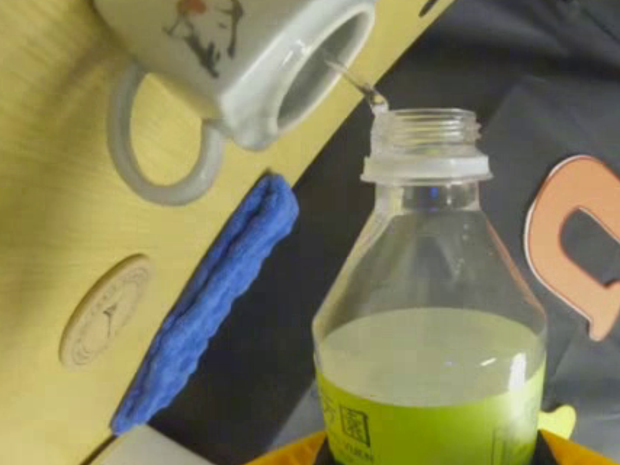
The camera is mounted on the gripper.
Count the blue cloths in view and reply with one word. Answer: One
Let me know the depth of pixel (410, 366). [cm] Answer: 9.9 centimeters
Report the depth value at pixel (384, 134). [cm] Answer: 11.6 centimeters
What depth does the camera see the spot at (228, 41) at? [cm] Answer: 11.3 centimeters
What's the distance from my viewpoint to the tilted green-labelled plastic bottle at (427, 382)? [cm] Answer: 9.6 centimeters
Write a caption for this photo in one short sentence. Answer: Water is poured from a white painted mug into an open plastic bottle with a green label.
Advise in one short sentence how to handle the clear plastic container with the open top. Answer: Hold it steady and upright without squeezing, since it is uncapped and could spill.
